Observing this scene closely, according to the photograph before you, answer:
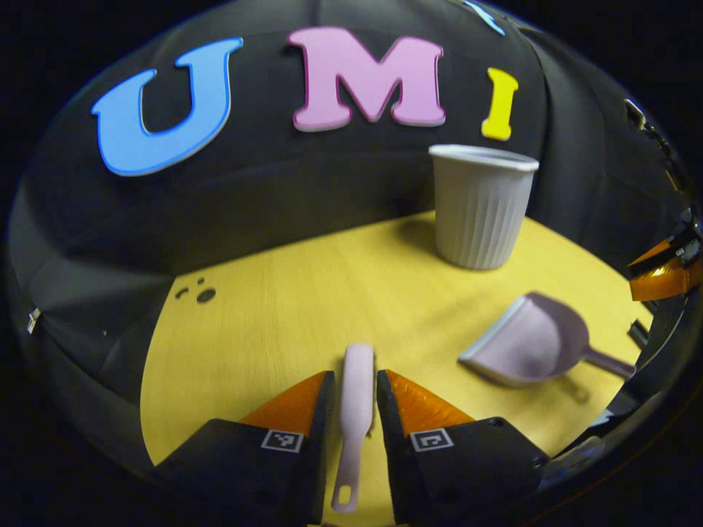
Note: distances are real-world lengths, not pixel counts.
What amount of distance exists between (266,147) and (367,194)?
0.247m

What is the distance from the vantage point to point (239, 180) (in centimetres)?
37.5

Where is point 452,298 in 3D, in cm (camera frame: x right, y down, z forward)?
(17.9, 6.9, 38.2)

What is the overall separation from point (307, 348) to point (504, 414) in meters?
0.307

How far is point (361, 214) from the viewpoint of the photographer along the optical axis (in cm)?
54.5

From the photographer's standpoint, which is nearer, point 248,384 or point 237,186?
point 248,384

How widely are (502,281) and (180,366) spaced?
628 mm

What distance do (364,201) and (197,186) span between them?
0.358 metres

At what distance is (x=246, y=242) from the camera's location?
485 millimetres

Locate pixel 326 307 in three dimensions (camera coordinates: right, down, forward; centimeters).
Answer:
(-4.3, 8.6, 40.0)

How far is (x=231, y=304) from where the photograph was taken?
16.64 inches

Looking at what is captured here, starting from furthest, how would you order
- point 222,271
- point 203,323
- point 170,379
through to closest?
point 222,271
point 203,323
point 170,379

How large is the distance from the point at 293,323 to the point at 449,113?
0.595 metres

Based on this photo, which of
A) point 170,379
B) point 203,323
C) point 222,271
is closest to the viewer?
point 170,379

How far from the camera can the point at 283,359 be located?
31.3cm

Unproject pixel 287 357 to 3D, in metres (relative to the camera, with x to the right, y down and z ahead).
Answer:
(-0.096, 0.160, 0.316)

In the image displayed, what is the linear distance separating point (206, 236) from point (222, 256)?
0.238 feet

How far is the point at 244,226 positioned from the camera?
45.3 centimetres

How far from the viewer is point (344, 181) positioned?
45.7 centimetres

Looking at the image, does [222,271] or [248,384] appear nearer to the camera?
[248,384]

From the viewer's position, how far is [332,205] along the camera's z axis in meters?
0.497

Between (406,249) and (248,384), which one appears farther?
(406,249)

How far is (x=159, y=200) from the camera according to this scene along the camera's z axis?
0.322 metres
